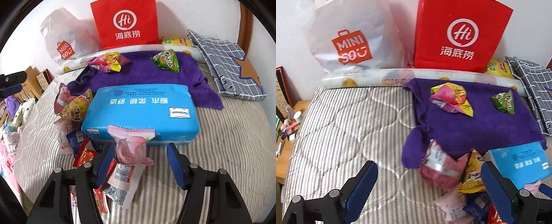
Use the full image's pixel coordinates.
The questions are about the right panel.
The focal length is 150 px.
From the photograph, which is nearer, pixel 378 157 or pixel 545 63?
pixel 378 157

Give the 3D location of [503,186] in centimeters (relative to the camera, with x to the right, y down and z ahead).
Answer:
(5.2, 4.3, 6.7)

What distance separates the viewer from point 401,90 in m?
0.39

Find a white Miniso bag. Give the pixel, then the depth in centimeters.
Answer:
[350, 27], 26.8 centimeters

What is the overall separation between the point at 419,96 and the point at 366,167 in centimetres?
26.7

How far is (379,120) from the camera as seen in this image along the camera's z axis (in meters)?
0.32

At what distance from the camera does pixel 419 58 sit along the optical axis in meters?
0.40

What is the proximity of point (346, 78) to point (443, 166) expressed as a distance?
1.019 feet

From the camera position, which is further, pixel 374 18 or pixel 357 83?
pixel 357 83

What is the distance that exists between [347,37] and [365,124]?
208 mm

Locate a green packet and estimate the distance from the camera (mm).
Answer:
[503,101], 336 mm

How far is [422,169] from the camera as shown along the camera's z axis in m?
0.20

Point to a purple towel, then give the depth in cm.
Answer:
[475,124], 32.4 cm

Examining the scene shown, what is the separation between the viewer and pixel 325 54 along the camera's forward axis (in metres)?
0.32

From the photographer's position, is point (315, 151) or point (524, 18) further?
point (524, 18)

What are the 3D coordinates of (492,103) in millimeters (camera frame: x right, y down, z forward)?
(219, -26, 375)

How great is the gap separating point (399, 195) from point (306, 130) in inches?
10.11

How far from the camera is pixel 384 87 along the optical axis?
0.39 m

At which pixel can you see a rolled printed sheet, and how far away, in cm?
[374, 78], 35.7 cm

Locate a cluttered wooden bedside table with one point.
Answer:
(280,138)

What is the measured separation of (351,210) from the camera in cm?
6.2

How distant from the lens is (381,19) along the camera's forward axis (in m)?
0.27

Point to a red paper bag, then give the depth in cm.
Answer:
(461,27), 32.1 cm
